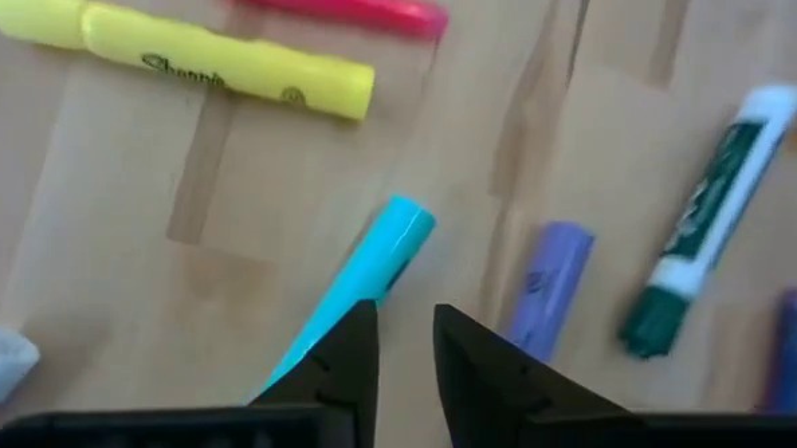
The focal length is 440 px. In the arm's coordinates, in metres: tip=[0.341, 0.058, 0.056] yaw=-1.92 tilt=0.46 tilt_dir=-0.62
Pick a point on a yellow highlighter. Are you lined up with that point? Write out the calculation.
Yellow highlighter: at (207, 61)
Where the gripper would land: (382, 311)
Gap right in the image ≈ -0.059 m
Gap up in the image ≈ 0.080 m
Image right, in the arm's axes = (cos(yaw), sin(yaw)) = (cos(-1.92), sin(-1.92)) = (-0.342, -0.940)
Image up, in the arm's axes = (-sin(yaw), cos(yaw)) = (0.940, -0.342)
Move = gap right × image right + gap up × image up = -0.059 × (-0.342, -0.940) + 0.080 × (0.940, -0.342) = (0.095, 0.028) m
Goal = tip + move = (0.341, 0.058) + (0.095, 0.028) = (0.436, 0.086) m
Distance to move = √(0.095² + 0.028²) = 0.099 m
Lined up (within 0.02 m)? 0.099 ≥ 0.02, so no
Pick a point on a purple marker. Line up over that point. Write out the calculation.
Purple marker: at (549, 285)
Where the gripper would land: (382, 311)
Gap right in the image ≈ 0.058 m
Gap up in the image ≈ 0.010 m
Image right, in the arm's axes = (cos(yaw), sin(yaw)) = (cos(-1.92), sin(-1.92)) = (-0.342, -0.940)
Image up, in the arm's axes = (-sin(yaw), cos(yaw)) = (0.940, -0.342)
Move = gap right × image right + gap up × image up = 0.058 × (-0.342, -0.940) + 0.010 × (0.940, -0.342) = (-0.010, -0.058) m
Goal = tip + move = (0.341, 0.058) + (-0.010, -0.058) = (0.331, 0.000) m
Distance to move = √((-0.010)² + (-0.058)²) = 0.059 m
Lined up before the move (within 0.02 m)? 0.059 ≥ 0.02, so no
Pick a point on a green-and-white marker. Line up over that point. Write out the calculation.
Green-and-white marker: at (697, 220)
Where the gripper would land: (382, 311)
Gap right in the image ≈ 0.121 m
Gap up in the image ≈ 0.033 m
Image right, in the arm's axes = (cos(yaw), sin(yaw)) = (cos(-1.92), sin(-1.92)) = (-0.342, -0.940)
Image up, in the arm's axes = (-sin(yaw), cos(yaw)) = (0.940, -0.342)
Move = gap right × image right + gap up × image up = 0.121 × (-0.342, -0.940) + 0.033 × (0.940, -0.342) = (-0.010, -0.125) m
Goal = tip + move = (0.341, 0.058) + (-0.010, -0.125) = (0.331, -0.067) m
Distance to move = √((-0.010)² + (-0.125)²) = 0.125 m
Lined up before the move (within 0.02 m)? 0.125 ≥ 0.02, so no
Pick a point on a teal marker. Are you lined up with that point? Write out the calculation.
Teal marker: at (357, 279)
Where the gripper would land: (382, 311)
Gap right in the image ≈ -0.010 m
Gap up in the image ≈ 0.011 m
Image right, in the arm's axes = (cos(yaw), sin(yaw)) = (cos(-1.92), sin(-1.92)) = (-0.342, -0.940)
Image up, in the arm's axes = (-sin(yaw), cos(yaw)) = (0.940, -0.342)
Move = gap right × image right + gap up × image up = -0.010 × (-0.342, -0.940) + 0.011 × (0.940, -0.342) = (0.014, 0.006) m
Goal = tip + move = (0.341, 0.058) + (0.014, 0.006) = (0.355, 0.064) m
Distance to move = √(0.014² + 0.006²) = 0.015 m
Lined up (within 0.02 m)? 0.015 < 0.02, so yes
